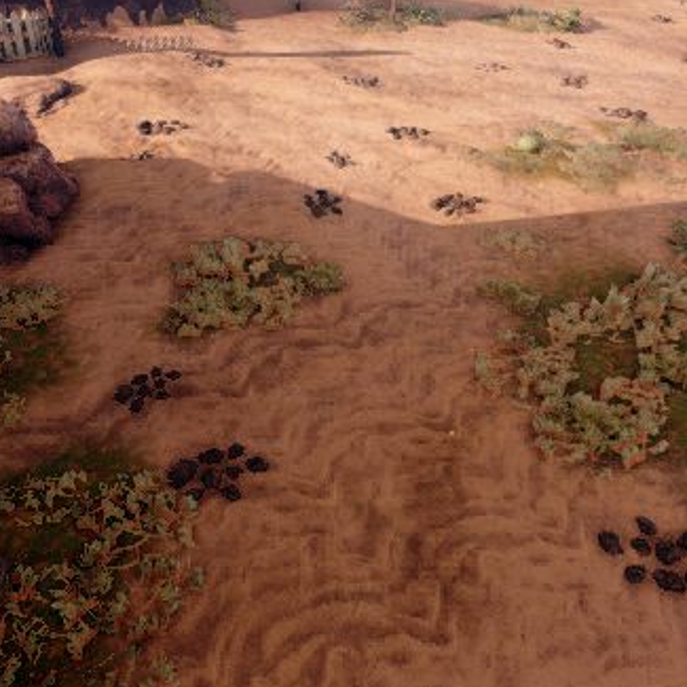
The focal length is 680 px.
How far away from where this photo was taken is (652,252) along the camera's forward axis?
9.00m

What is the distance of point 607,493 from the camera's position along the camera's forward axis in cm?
591

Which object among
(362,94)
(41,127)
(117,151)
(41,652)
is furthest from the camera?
(362,94)

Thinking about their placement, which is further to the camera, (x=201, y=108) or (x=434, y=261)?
(x=201, y=108)

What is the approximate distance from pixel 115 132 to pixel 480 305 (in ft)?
23.7

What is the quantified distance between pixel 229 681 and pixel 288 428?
2221mm

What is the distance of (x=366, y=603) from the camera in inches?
194

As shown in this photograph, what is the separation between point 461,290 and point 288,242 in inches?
90.7

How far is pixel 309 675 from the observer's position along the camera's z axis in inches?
178

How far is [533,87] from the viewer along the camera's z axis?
14.1 metres

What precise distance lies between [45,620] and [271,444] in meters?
2.16

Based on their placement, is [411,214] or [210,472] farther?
[411,214]

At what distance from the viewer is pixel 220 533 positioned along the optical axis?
5.27 metres

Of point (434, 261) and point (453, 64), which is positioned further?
point (453, 64)

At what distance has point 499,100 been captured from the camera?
13397mm

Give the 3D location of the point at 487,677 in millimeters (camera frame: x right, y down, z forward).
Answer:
(927, 2159, 4636)

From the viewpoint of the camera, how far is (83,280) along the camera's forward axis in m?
7.79

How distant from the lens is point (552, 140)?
11784mm

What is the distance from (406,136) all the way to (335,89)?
2650mm

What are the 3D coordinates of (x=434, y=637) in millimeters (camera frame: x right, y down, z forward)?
(609, 1986, 4818)

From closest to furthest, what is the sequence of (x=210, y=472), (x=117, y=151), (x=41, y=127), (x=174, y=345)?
1. (x=210, y=472)
2. (x=174, y=345)
3. (x=117, y=151)
4. (x=41, y=127)

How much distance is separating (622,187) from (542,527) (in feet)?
22.6

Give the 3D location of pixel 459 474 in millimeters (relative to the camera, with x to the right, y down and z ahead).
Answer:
(980, 1093, 5923)
